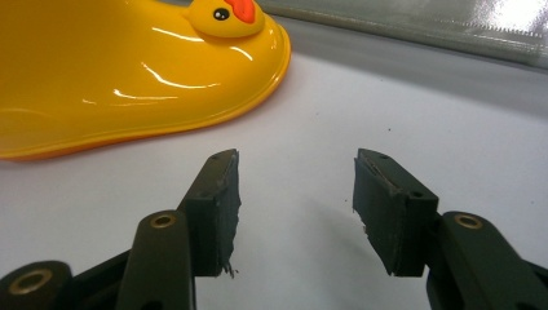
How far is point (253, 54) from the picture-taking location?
0.162 m

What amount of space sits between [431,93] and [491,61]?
0.048m

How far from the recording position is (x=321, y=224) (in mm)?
129

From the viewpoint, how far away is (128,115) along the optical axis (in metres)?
0.165

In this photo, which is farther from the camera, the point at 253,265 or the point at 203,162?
the point at 203,162

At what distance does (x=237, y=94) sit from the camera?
16.5cm

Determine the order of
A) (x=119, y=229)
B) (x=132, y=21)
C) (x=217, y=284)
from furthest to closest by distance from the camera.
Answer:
(x=132, y=21) → (x=119, y=229) → (x=217, y=284)

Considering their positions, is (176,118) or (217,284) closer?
(217,284)

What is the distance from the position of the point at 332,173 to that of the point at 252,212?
45 millimetres

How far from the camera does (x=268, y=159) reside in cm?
15.5

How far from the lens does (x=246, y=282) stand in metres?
0.119

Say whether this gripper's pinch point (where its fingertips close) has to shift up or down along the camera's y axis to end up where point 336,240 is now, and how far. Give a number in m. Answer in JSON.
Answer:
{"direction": "down", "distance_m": 0.031}

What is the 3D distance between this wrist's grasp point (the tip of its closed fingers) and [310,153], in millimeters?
43

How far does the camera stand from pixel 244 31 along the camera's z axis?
0.518 ft

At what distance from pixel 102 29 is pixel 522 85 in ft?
0.799

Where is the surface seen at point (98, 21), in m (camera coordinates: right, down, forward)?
(-0.101, -0.077, 0.161)

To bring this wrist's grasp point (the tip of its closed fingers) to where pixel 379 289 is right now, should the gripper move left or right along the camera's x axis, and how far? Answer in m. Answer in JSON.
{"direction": "right", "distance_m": 0.033}

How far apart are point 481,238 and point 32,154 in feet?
0.717

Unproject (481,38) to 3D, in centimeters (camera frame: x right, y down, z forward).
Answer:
(12.9, -7.3, 17.3)

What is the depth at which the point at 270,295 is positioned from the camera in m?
0.114

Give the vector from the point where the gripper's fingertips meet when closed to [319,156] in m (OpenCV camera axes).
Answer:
(0.016, -0.005, 0.038)

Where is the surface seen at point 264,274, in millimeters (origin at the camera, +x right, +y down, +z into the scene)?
(-4, 51, 120)

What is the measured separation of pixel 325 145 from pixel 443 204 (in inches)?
2.47

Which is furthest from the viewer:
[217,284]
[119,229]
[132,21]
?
[132,21]

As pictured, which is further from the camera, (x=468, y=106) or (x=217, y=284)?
(x=468, y=106)

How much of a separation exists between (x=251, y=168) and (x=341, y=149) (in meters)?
0.050

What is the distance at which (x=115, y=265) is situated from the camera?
6.0 cm
